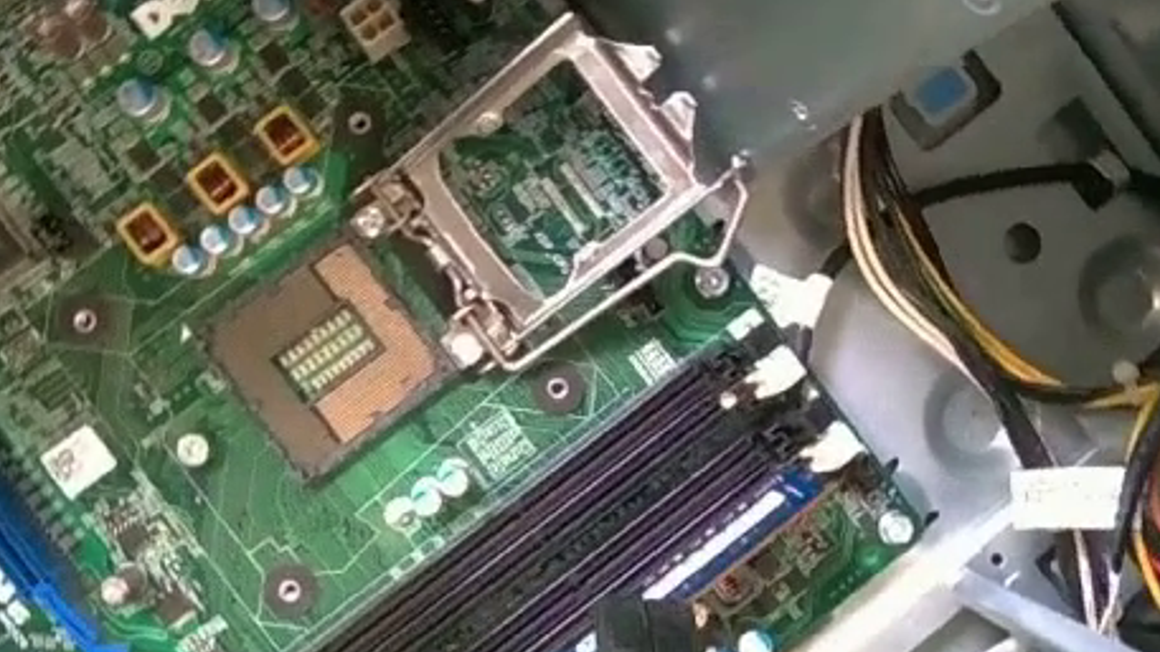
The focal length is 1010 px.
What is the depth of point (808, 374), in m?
0.228
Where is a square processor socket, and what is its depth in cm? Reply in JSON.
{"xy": [323, 348], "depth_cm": 22.4}
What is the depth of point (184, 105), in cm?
22.3
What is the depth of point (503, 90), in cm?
21.2
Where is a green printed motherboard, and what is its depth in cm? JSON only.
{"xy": [92, 219], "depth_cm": 22.1}
